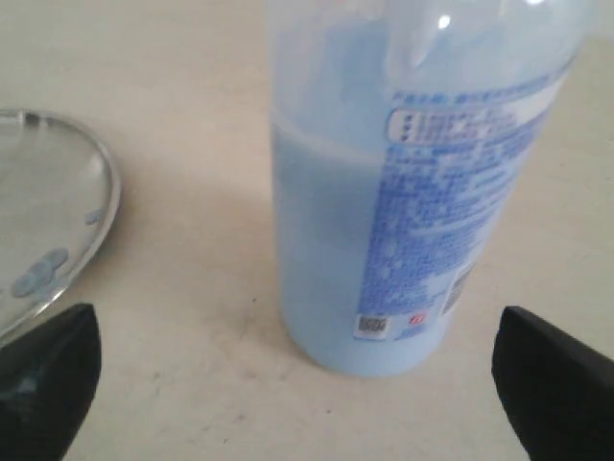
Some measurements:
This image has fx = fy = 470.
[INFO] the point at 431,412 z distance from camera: 21 cm
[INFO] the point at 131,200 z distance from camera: 31 cm
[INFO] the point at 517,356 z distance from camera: 11 cm
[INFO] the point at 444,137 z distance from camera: 12 cm
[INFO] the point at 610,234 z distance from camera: 28 cm
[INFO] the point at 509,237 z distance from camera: 28 cm
